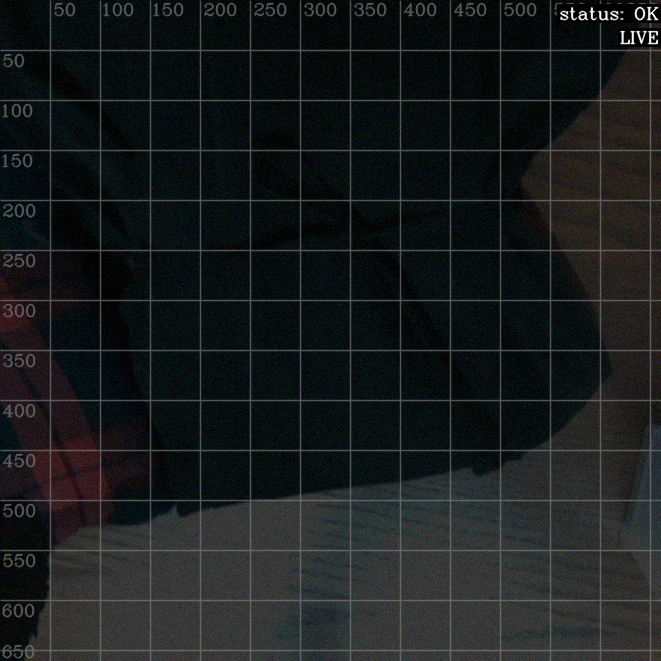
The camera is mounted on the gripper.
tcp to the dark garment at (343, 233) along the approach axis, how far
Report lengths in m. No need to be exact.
approx. 0.17 m
